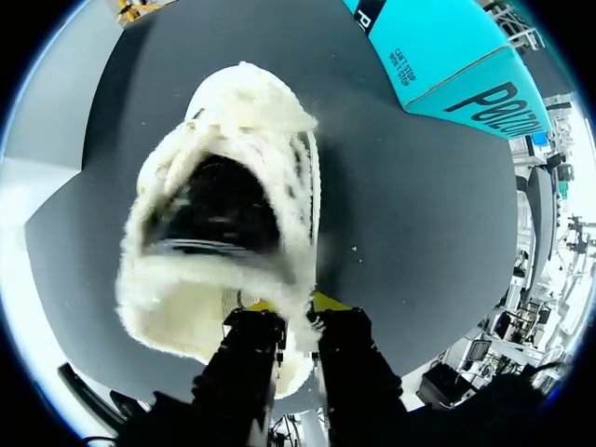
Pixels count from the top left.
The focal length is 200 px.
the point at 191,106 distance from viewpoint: 14 cm
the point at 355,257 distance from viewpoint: 17 cm
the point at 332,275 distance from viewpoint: 17 cm
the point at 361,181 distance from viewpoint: 17 cm
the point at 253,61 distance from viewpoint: 15 cm
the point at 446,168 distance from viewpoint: 19 cm
